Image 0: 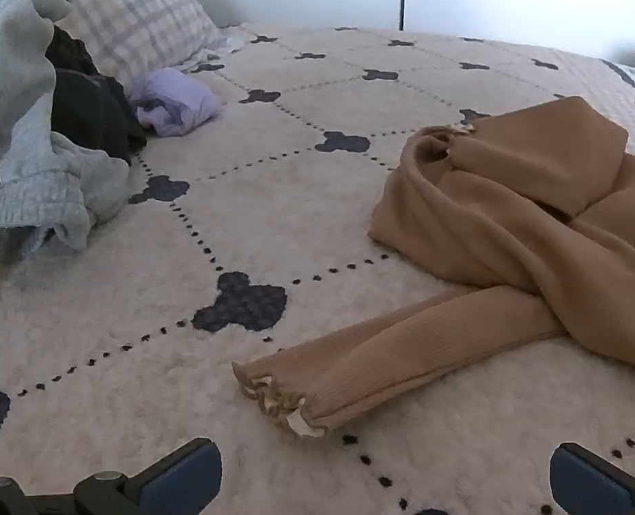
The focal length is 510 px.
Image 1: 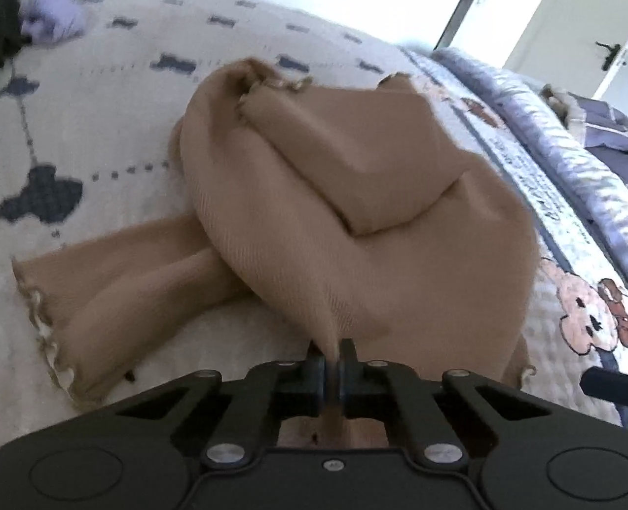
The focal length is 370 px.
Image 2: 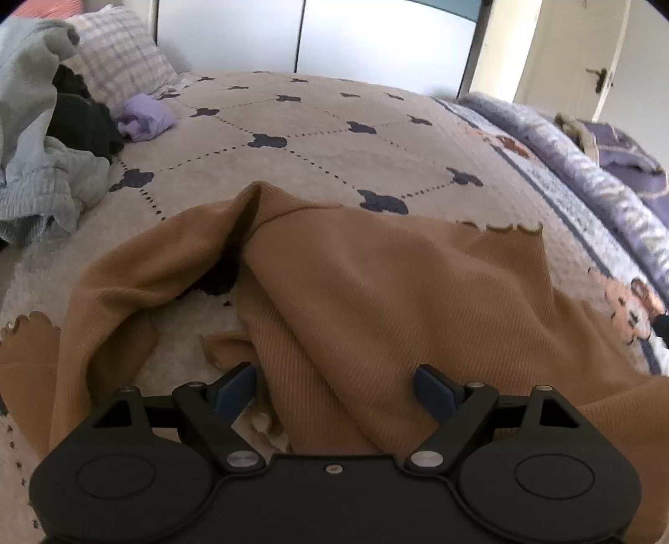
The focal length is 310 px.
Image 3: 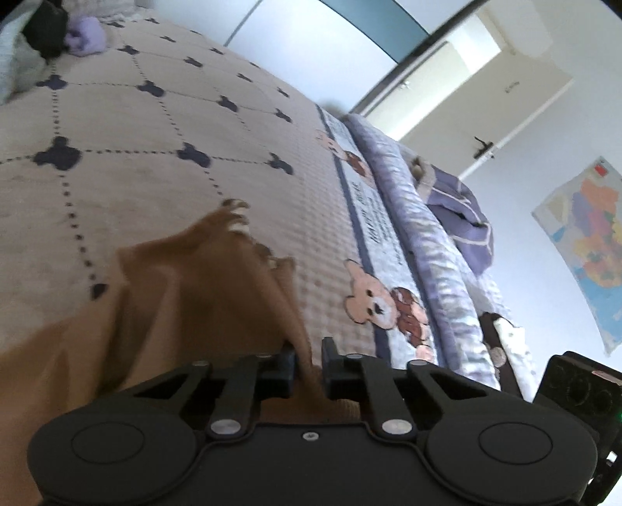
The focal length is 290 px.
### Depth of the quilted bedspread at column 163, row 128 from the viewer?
about 0.373 meters

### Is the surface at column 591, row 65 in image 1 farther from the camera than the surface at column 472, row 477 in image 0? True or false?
true

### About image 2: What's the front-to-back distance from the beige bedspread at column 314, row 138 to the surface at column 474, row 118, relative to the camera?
about 0.392 meters

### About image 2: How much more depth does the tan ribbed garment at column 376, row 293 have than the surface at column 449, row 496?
about 0.104 meters

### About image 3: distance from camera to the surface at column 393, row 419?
about 0.062 meters

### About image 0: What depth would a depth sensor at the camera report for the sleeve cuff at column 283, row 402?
about 0.234 meters

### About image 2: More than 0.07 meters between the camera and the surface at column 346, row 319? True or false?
true

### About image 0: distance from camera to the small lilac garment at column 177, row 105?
about 0.625 meters

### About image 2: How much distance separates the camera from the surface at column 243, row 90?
about 0.665 meters

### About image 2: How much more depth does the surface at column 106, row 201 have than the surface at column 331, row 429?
about 0.147 meters

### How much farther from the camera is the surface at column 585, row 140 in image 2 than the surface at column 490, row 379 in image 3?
0.118 meters

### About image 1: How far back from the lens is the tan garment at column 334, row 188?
about 0.205 meters

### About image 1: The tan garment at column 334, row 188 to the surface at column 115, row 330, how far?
about 0.136 meters

